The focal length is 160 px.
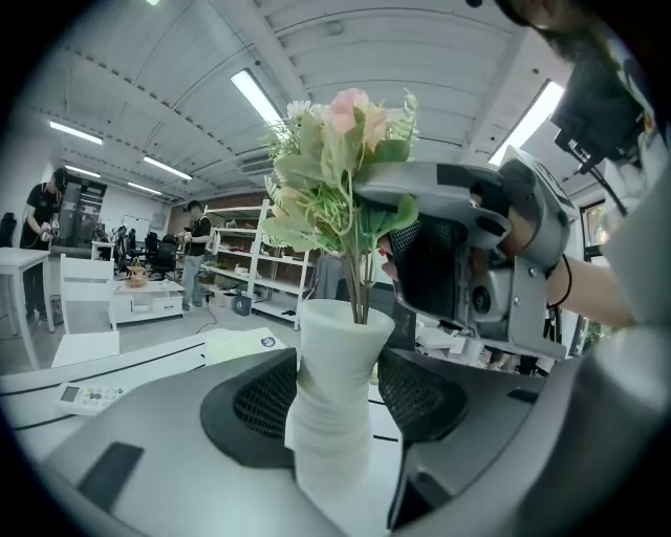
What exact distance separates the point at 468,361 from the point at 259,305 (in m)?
3.510

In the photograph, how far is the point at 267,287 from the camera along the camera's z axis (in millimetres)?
3036

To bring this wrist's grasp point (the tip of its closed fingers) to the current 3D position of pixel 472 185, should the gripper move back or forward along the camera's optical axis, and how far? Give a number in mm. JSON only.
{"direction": "back", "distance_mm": 41}

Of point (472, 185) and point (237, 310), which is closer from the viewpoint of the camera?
point (472, 185)

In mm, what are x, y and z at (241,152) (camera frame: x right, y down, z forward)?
(-1834, -2259, 2331)

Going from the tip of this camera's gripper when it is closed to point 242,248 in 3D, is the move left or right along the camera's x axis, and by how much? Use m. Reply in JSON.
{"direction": "left", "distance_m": 2.102}

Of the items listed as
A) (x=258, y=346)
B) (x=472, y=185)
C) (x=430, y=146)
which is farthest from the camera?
(x=430, y=146)

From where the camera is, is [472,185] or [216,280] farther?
[216,280]

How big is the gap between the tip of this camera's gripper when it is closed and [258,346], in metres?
0.210

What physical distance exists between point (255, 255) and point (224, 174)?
100.53 inches

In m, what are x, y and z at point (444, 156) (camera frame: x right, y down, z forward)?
(1.551, -1.675, 1.768)

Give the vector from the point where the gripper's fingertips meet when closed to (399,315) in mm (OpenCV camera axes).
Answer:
(340, 196, 732)

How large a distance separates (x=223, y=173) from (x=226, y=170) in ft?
0.779

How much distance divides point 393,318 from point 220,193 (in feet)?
17.008

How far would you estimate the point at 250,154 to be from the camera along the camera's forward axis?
234.3 cm

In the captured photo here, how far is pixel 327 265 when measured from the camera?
2262mm

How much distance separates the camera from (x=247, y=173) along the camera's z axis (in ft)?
8.508

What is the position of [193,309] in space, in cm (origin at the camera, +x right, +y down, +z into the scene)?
(-228.4, 61.8, 195.7)

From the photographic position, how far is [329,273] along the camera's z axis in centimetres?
226.0

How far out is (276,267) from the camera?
3012mm

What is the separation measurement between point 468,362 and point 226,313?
152.09 inches

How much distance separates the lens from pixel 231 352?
0.212m

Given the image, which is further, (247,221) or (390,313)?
(247,221)

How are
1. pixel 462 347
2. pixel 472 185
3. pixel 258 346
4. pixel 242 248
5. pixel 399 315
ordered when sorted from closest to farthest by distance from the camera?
pixel 472 185
pixel 258 346
pixel 399 315
pixel 462 347
pixel 242 248

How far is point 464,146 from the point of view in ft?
4.440

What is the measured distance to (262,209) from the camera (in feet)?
8.042

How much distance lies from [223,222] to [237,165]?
1465mm
